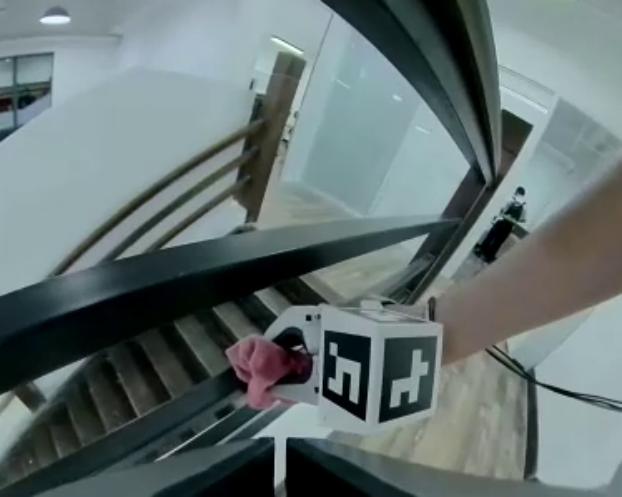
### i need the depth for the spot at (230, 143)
168 centimetres.

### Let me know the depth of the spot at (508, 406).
134 centimetres.

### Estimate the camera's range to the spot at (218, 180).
178 centimetres.

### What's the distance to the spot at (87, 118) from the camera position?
100 centimetres.

